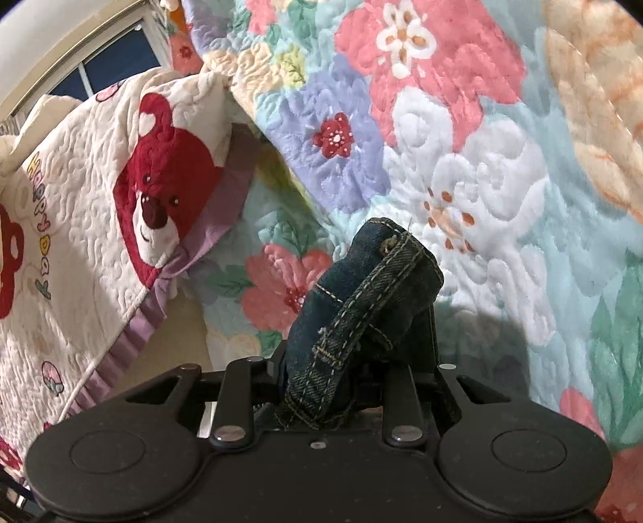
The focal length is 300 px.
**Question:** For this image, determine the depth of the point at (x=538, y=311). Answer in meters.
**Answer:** 0.117 m

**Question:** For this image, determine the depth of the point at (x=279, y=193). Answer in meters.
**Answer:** 0.366 m

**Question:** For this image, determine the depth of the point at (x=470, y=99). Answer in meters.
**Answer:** 0.111 m

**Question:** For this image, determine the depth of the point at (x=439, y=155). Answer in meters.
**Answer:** 0.148 m

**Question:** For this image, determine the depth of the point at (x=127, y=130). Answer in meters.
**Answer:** 0.327 m

